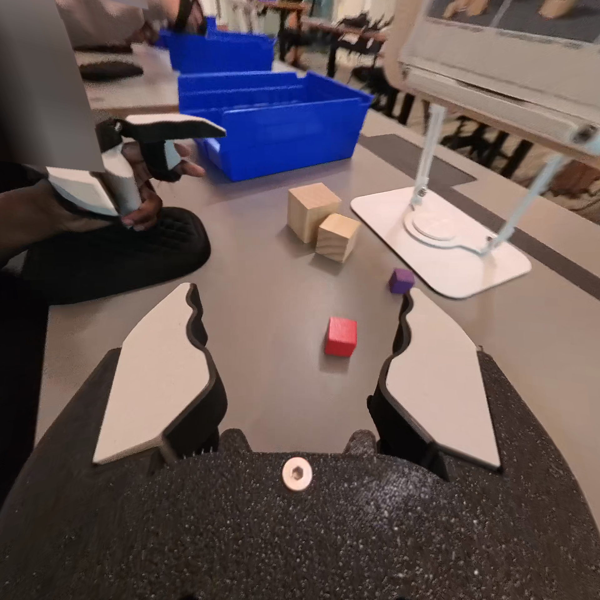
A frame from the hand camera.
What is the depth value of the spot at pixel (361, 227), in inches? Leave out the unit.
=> 14.5
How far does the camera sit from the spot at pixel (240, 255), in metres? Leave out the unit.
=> 0.313
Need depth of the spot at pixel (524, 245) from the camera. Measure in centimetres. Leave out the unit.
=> 36.7
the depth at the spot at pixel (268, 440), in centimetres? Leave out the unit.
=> 18.9
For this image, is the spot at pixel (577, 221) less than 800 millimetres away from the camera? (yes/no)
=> yes
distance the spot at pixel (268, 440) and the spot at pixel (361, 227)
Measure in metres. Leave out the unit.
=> 0.299
